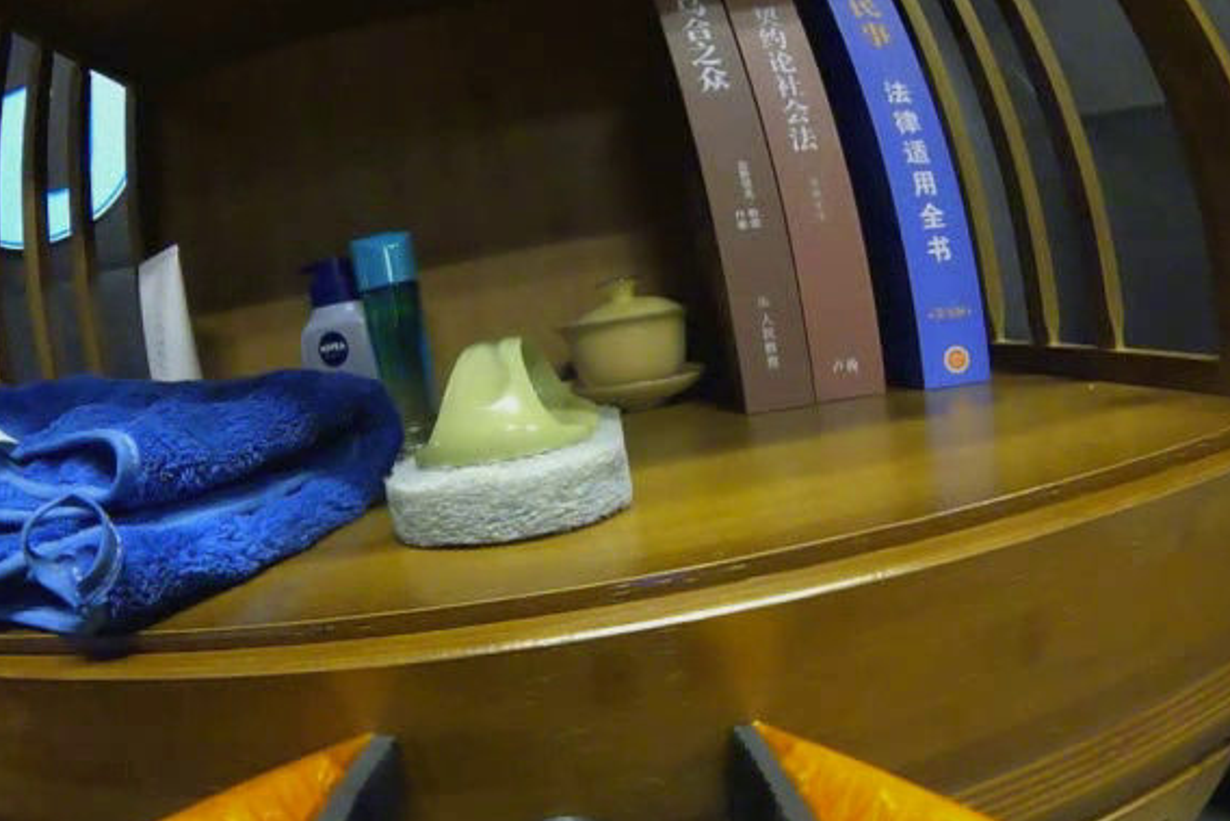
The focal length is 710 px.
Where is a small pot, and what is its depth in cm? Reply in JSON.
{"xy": [624, 336], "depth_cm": 38.6}
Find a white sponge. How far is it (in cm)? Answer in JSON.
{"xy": [481, 503], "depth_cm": 18.7}
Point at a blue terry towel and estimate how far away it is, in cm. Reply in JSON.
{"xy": [115, 492], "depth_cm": 16.6}
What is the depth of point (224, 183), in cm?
45.8
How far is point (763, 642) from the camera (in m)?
0.131
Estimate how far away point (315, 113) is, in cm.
45.0
